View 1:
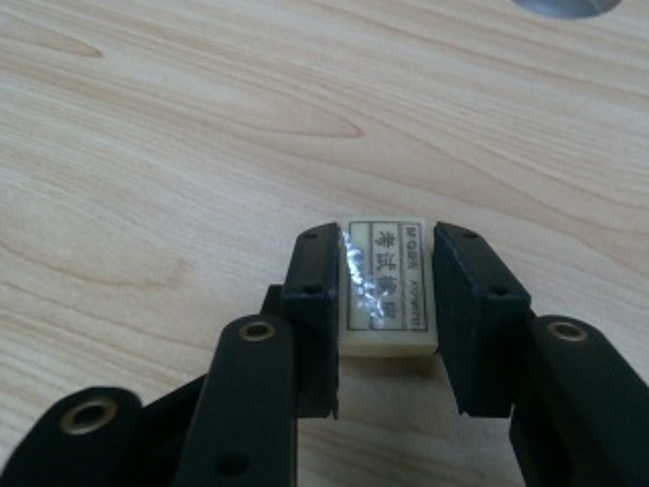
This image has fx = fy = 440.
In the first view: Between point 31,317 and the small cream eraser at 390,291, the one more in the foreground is the small cream eraser at 390,291.
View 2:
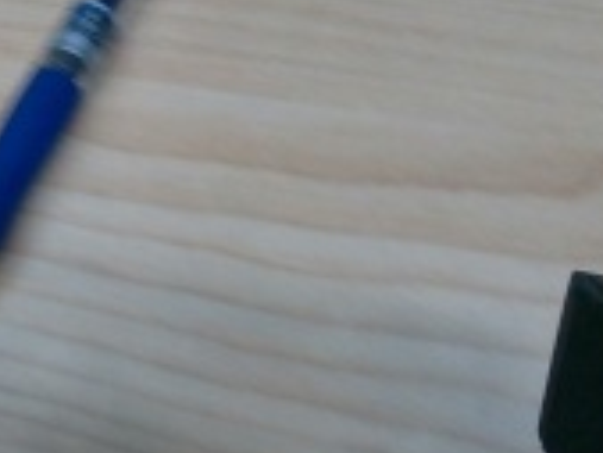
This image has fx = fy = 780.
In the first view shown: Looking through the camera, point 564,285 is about 111 millimetres away.
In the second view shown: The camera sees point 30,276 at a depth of 131 millimetres.
